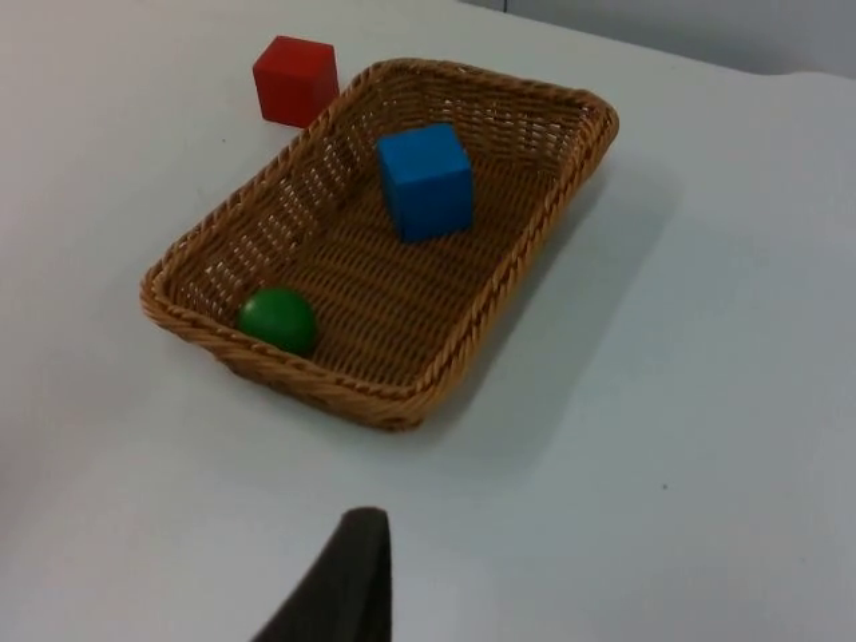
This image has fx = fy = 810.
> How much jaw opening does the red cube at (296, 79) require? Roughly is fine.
0.06 m
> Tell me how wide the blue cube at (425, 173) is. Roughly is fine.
0.06 m
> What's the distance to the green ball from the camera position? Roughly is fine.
0.46 m
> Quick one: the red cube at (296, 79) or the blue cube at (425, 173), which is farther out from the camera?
The red cube
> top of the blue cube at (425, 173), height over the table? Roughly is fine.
0.07 m
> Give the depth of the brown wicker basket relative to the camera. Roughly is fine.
0.50 m
